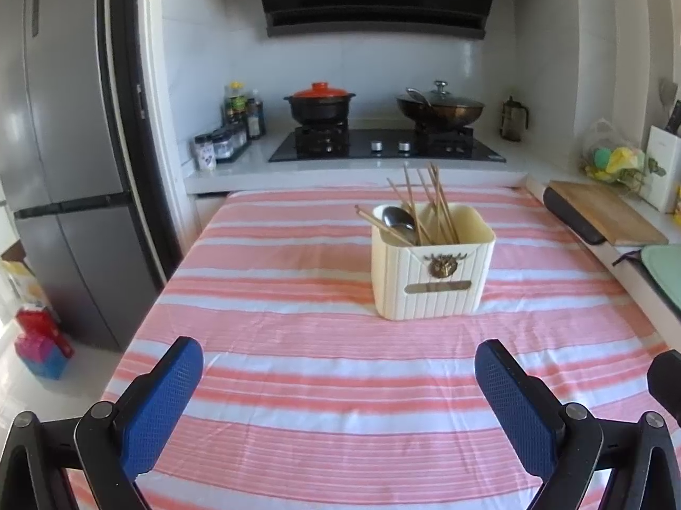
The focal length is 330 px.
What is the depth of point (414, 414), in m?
0.33
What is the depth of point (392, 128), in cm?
132.9
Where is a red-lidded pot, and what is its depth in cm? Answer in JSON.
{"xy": [323, 102], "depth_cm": 99.3}
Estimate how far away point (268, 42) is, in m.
1.16
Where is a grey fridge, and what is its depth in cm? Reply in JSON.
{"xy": [71, 140], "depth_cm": 75.3}
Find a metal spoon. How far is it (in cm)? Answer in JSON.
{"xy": [396, 219], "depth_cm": 49.1}
